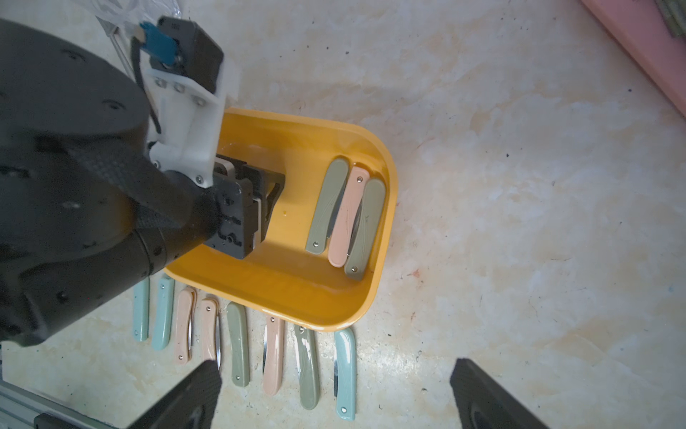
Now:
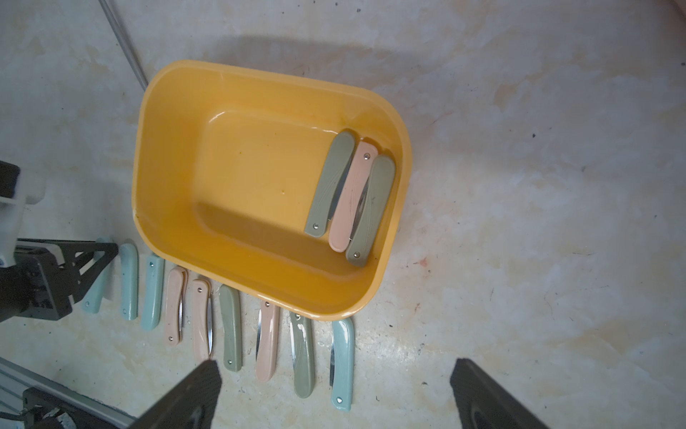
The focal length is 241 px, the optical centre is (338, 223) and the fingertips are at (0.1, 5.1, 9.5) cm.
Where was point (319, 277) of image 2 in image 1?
[320, 292]
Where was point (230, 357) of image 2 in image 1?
[237, 373]
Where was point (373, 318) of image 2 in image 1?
[372, 328]
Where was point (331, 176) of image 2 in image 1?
[328, 198]
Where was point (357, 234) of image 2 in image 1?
[353, 250]
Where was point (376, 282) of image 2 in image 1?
[372, 292]
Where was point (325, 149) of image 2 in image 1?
[322, 174]
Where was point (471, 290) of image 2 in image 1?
[461, 298]
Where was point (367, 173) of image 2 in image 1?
[361, 194]
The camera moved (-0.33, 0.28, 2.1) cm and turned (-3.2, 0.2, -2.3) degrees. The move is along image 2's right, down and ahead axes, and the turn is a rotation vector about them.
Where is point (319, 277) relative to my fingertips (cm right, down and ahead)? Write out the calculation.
Match in image 1: (320, 292)
Lens distortion: small
Without the rotation = (320, 292) rotated by (3.2, -0.2, 2.3) degrees = (317, 277)
Disparity in x = 317 - 319 = -2 px, too small to triangulate
Estimated depth ≈ 24.0 cm
Right of the camera ≈ -1.9 cm
Down from the camera ≈ 5.1 cm
From the fingertips = (right, down, depth) - fingertips = (-1.9, 5.1, 24.0) - (0.1, 5.1, 9.5) = (-2.0, 0.0, 14.5) cm
If I closed now, would that point be between the fingertips? no
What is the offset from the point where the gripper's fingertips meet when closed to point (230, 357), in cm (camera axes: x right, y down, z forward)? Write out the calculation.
Match in image 1: (237, 373)
Lens distortion: small
Without the rotation = (237, 373) rotated by (3.2, -0.2, 2.3) degrees = (234, 351)
Disparity in y = 351 - 357 = -6 px, too small to triangulate
Estimated depth ≈ 28.2 cm
Right of the camera ≈ -12.7 cm
Down from the camera ≈ 14.6 cm
From the fingertips = (right, down, depth) - fingertips = (-12.7, 14.6, 28.2) - (0.1, 5.1, 9.5) = (-12.8, 9.5, 18.7) cm
If I closed now, would that point be between the fingertips? no
